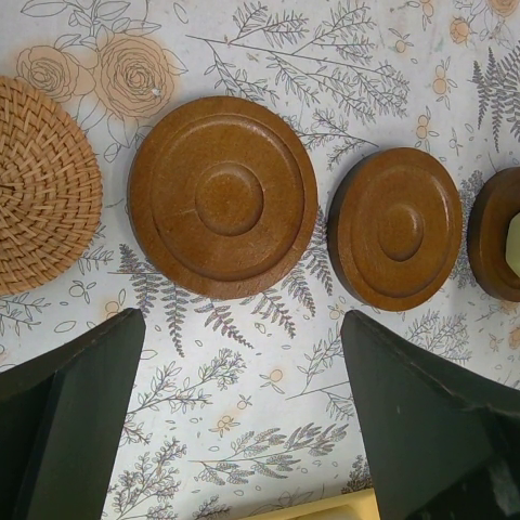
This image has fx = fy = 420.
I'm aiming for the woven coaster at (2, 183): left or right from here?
left
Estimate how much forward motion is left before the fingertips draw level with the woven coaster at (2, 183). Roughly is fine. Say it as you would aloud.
seven centimetres
